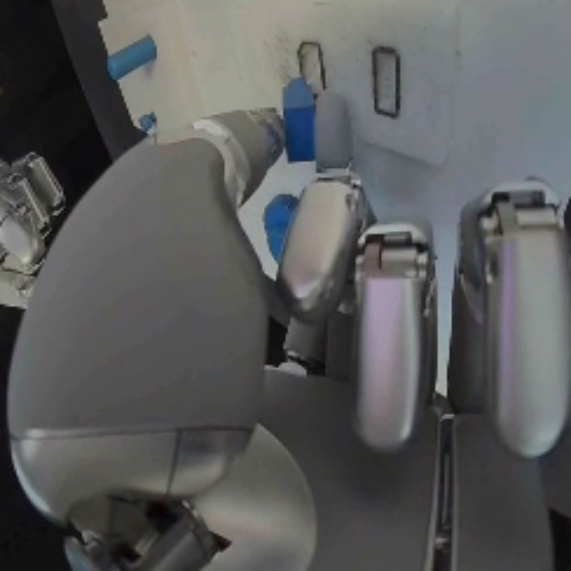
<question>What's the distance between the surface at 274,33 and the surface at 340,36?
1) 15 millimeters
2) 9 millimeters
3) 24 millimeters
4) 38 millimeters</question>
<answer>4</answer>
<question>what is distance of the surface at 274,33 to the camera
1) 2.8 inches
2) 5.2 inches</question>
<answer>2</answer>
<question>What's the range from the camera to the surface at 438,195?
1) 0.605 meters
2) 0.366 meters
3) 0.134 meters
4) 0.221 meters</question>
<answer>3</answer>
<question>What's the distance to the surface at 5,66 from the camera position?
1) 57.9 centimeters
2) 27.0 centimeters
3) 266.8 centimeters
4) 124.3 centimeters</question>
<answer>1</answer>
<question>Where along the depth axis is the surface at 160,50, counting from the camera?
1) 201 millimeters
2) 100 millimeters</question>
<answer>1</answer>
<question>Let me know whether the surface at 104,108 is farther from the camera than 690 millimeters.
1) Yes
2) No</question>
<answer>2</answer>
